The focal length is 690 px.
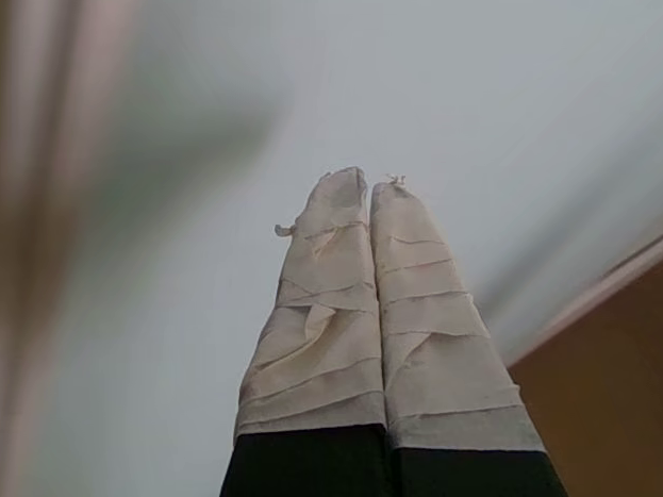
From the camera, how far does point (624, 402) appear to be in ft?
4.225

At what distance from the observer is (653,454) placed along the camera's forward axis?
1257mm

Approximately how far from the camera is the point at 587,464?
1.184 m

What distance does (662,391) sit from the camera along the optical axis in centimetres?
133.8

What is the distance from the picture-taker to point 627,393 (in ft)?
4.273

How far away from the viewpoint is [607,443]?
123.8 centimetres
